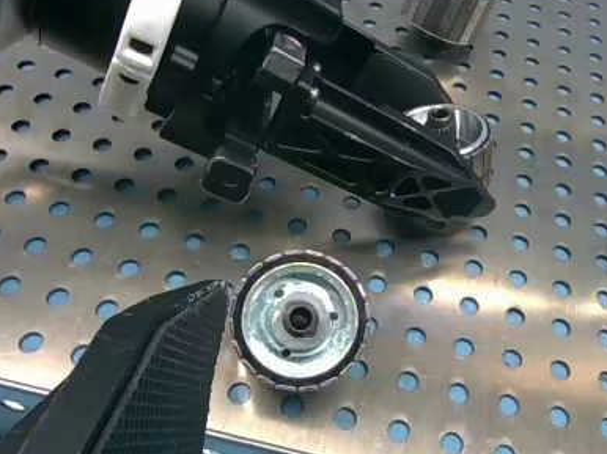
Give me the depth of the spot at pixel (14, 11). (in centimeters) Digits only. 15.7
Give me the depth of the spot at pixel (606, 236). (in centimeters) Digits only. 21.7
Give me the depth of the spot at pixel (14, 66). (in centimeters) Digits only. 24.3
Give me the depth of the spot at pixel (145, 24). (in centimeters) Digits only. 14.9
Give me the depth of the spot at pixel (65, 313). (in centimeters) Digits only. 18.4
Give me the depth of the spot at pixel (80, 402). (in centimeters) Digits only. 6.8
